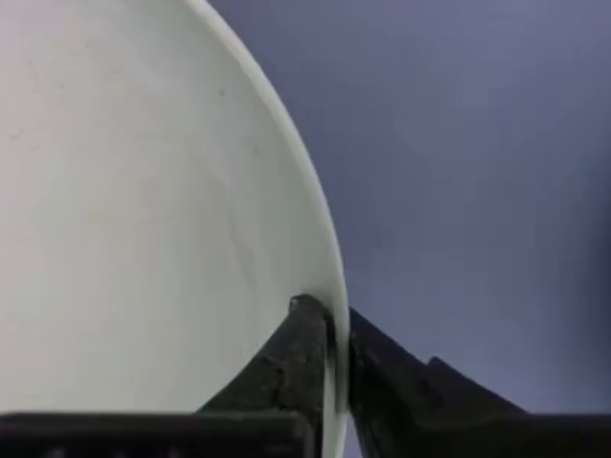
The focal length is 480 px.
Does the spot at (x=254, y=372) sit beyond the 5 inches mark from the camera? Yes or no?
no
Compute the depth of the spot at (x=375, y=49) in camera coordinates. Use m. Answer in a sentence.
The spot at (x=375, y=49) is at a depth of 0.11 metres.
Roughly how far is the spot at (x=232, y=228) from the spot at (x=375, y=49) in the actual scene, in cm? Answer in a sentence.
The distance separating the spot at (x=232, y=228) and the spot at (x=375, y=49) is roughly 5 centimetres.
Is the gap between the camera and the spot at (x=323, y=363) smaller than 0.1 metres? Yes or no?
yes
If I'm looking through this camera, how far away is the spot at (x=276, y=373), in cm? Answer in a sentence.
Measured from the camera, the spot at (x=276, y=373) is 7 centimetres away.
